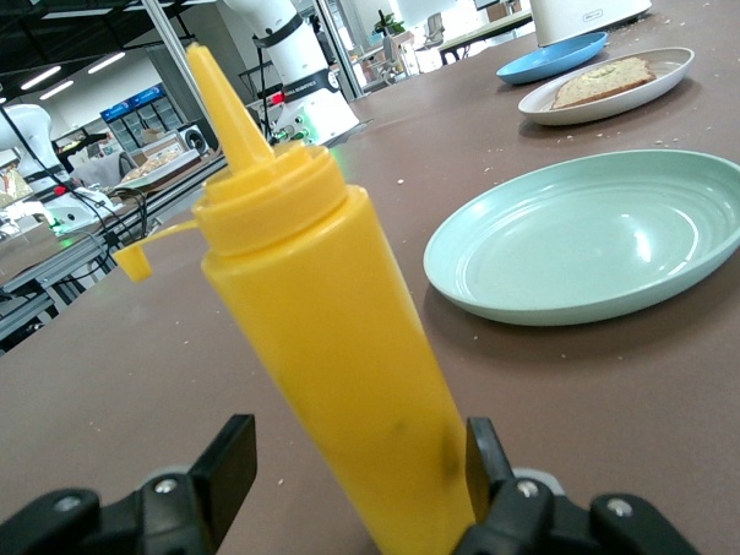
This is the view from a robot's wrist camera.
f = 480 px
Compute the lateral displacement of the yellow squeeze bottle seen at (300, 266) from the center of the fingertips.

Left 8 mm

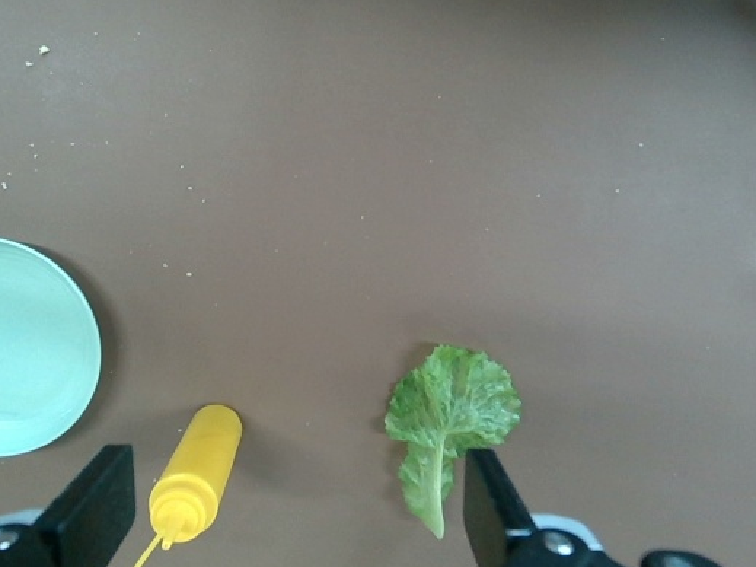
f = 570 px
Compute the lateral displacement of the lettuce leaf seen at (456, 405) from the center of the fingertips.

Right 118 mm

